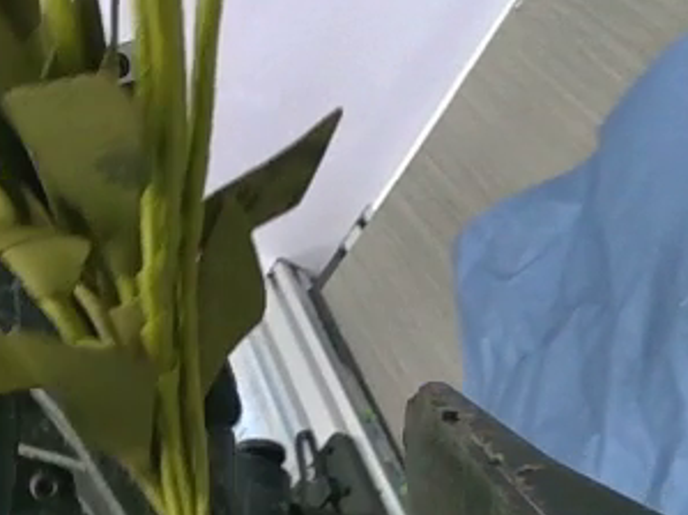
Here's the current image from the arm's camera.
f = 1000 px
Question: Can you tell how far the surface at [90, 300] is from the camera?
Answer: ~134mm

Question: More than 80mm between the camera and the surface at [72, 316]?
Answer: yes

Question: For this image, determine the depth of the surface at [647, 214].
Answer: ~539mm

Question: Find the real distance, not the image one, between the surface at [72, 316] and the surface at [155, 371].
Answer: ~14mm

